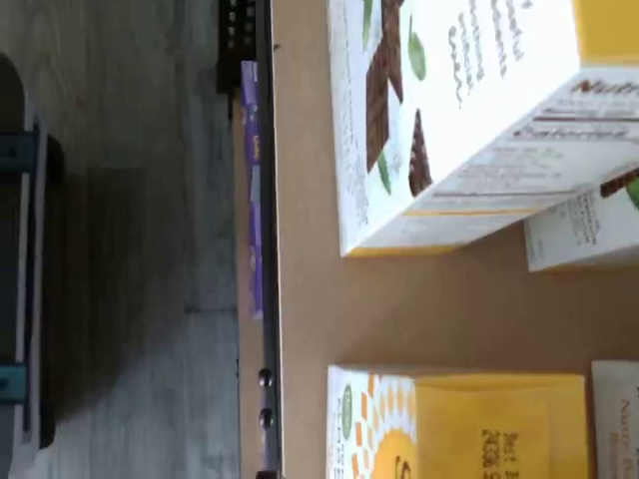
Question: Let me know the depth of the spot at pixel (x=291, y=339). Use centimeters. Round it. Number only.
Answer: 27

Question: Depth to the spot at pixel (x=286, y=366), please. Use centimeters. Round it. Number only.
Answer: 27

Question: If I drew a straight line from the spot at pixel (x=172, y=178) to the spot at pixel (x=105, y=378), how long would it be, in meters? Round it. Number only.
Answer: 0.34

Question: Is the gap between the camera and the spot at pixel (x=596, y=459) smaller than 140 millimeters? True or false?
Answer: False

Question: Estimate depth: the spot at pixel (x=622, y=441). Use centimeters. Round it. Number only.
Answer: 27

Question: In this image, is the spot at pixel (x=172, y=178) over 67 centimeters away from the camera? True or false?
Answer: True

